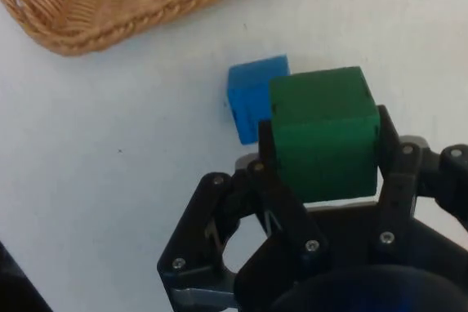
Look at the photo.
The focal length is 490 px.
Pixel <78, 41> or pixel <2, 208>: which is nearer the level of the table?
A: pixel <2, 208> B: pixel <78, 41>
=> A
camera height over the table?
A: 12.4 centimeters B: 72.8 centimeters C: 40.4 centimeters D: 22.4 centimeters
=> C
